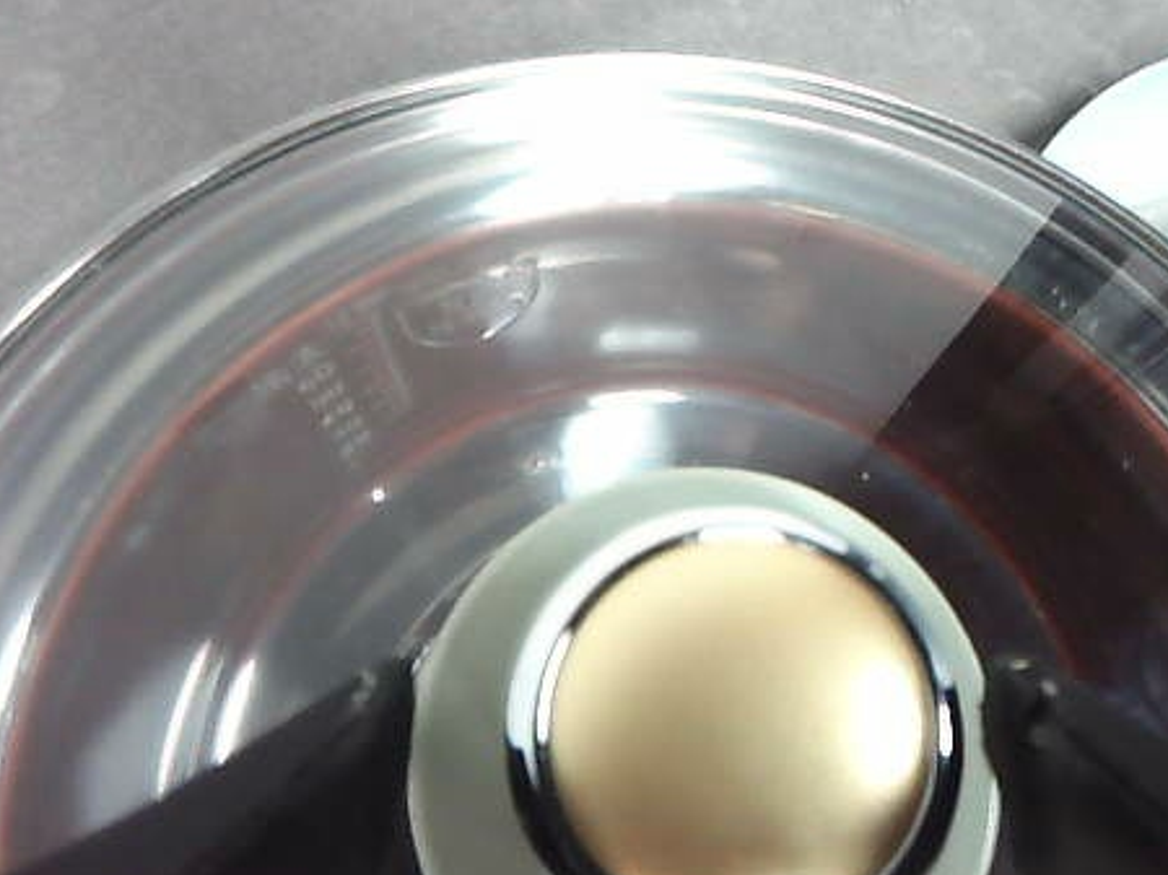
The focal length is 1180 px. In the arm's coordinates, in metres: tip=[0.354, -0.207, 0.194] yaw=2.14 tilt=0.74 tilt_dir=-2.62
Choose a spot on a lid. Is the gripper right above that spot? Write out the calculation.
Lid: at (484, 297)
Going straight down, the gripper lands at: (701, 691)
Gap right in the image ~ -0.036 m
Gap up in the image ~ 0.080 m
Image right, in the arm's axes = (cos(yaw), sin(yaw)) = (cos(2.14), sin(2.14)) = (-0.539, 0.842)
Image up, in the arm's axes = (-sin(yaw), cos(yaw)) = (-0.842, -0.539)
Move = gap right * image right + gap up * image up = -0.036 * (-0.539, 0.842) + 0.080 * (-0.842, -0.539) = (-0.048, -0.073) m
New position = tip + move = (0.354, -0.207) + (-0.048, -0.073) = (0.306, -0.280) m
Distance to move = sqrt((-0.048)**2 + (-0.073)**2) = 0.087 m
Lined up (within 0.02 m)? 0.087 >= 0.02, so no
